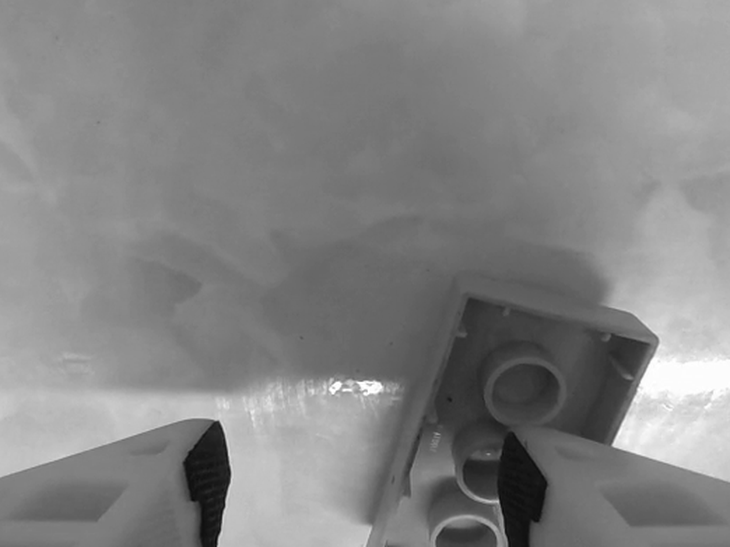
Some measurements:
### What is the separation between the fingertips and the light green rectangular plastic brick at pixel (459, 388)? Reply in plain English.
About 19 mm from the light green rectangular plastic brick at pixel (459, 388).

